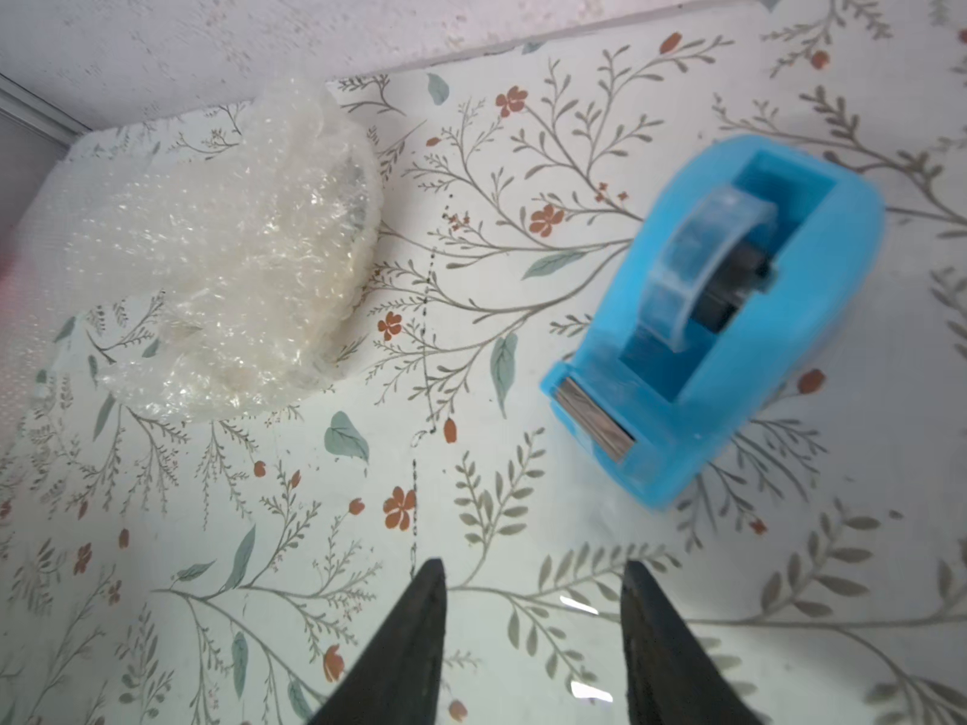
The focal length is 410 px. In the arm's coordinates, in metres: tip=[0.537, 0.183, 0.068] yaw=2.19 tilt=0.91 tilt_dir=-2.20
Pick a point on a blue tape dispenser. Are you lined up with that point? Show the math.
Blue tape dispenser: at (756, 243)
Going straight down, the gripper lands at: (589, 569)
Error right in the picture ≈ 0.060 m
Error up in the picture ≈ 0.077 m
Picture right, in the arm's axes = (cos(yaw), sin(yaw)) = (cos(2.19), sin(2.19)) = (-0.580, 0.814)
Picture up, in the arm's axes = (-sin(yaw), cos(yaw)) = (-0.814, -0.580)
Move = error right · picture right + error up · picture up = 0.060 · (-0.580, 0.814) + 0.077 · (-0.814, -0.580) = (-0.097, 0.004) m
Goal = tip + move = (0.537, 0.183) + (-0.097, 0.004) = (0.440, 0.187) m
Distance to move = √((-0.097)² + 0.004²) = 0.097 m
Lined up (within 0.02 m)? 0.097 ≥ 0.02, so no
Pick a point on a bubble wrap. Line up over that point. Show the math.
Bubble wrap: at (249, 230)
Going straight down, the gripper lands at: (589, 569)
Error right in the picture ≈ -0.143 m
Error up in the picture ≈ 0.132 m
Picture right, in the arm's axes = (cos(yaw), sin(yaw)) = (cos(2.19), sin(2.19)) = (-0.580, 0.814)
Picture up, in the arm's axes = (-sin(yaw), cos(yaw)) = (-0.814, -0.580)
Move = error right · picture right + error up · picture up = -0.143 · (-0.580, 0.814) + 0.132 · (-0.814, -0.580) = (-0.025, -0.193) m
Goal = tip + move = (0.537, 0.183) + (-0.025, -0.193) = (0.512, -0.010) m
Distance to move = √((-0.025)² + (-0.193)²) = 0.195 m
Lined up before the move (within 0.02 m)? 0.195 ≥ 0.02, so no
